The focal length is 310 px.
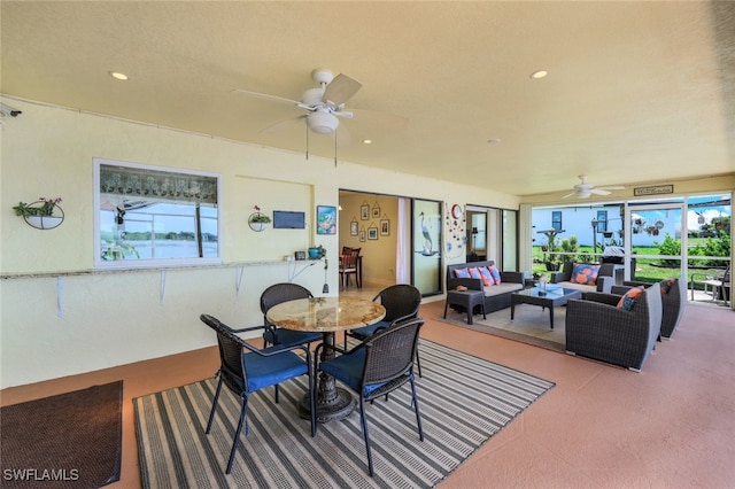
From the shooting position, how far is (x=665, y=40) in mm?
1832

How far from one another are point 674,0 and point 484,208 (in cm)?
635

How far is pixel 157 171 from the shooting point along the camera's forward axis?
3.39 meters

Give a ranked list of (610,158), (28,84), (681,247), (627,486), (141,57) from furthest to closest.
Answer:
1. (681,247)
2. (610,158)
3. (28,84)
4. (141,57)
5. (627,486)

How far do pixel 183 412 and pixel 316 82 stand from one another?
271 centimetres

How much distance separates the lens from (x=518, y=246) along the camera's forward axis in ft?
28.2

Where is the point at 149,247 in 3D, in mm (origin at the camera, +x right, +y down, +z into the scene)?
(-2368, 31, 3381)

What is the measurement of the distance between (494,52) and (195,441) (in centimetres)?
316

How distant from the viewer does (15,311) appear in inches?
107

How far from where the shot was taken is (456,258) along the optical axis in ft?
22.5

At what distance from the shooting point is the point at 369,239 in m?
8.41

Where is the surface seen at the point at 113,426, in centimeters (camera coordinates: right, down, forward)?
(-181, 130, 221)

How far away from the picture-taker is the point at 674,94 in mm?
2520

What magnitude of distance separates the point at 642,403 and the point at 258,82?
3.92m

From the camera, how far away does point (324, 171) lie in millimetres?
4609

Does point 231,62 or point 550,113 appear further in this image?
point 550,113

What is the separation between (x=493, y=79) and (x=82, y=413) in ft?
13.0

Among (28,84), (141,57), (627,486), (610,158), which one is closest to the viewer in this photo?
(627,486)

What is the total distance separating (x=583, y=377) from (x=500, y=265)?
5486 mm

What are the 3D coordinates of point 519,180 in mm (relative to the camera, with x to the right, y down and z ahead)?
(3109, -1302, 6348)

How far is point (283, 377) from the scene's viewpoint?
206 cm

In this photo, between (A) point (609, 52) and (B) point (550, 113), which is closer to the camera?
(A) point (609, 52)

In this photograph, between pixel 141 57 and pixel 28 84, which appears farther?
pixel 28 84
